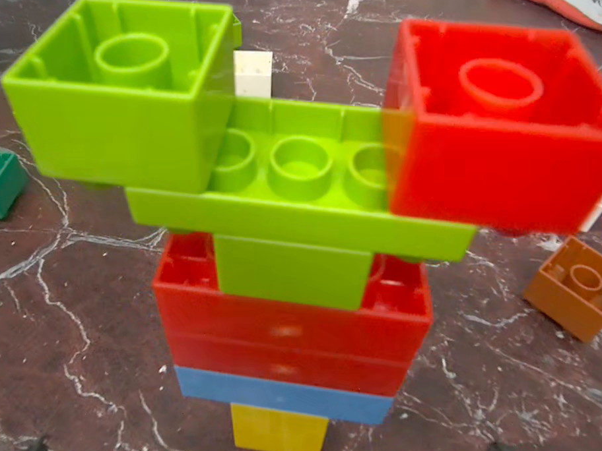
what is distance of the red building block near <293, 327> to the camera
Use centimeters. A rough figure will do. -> Roughly 11 centimeters.
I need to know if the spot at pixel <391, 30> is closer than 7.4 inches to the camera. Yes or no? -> No
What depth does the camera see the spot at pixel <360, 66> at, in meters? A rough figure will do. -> Close to 0.37 meters.
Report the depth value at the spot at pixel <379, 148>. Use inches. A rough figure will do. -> About 4 inches from the camera.
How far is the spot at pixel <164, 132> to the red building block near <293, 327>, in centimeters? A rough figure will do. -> Roughly 6 centimeters.
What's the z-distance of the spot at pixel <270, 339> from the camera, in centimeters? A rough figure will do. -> 11 centimeters from the camera.
